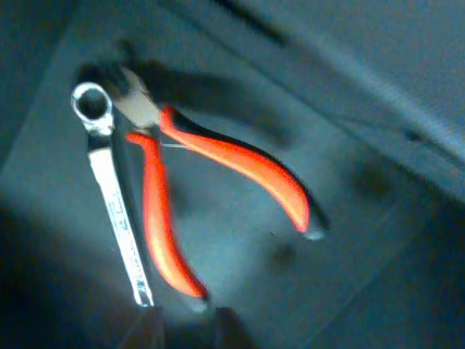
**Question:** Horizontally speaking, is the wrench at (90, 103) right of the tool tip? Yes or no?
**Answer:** no

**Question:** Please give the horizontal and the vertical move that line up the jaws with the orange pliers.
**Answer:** Just 1.6 cm right and 2.6 cm up.

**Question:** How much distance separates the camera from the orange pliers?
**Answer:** I'd estimate 14.9 cm.

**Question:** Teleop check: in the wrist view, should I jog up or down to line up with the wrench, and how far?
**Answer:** About 4.2 cm up.

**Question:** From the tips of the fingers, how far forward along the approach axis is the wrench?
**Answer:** The wrench: 9.2 cm.

